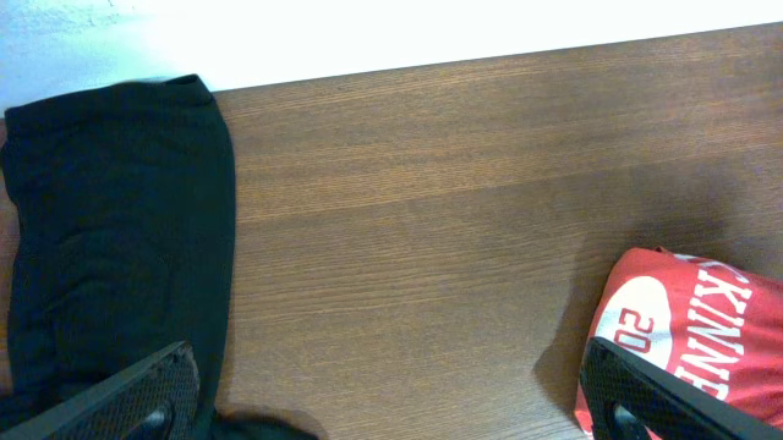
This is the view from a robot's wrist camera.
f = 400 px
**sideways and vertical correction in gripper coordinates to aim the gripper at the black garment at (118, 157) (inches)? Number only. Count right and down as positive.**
[-11.0, 1.8]

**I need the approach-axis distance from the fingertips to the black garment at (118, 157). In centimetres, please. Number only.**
31.8

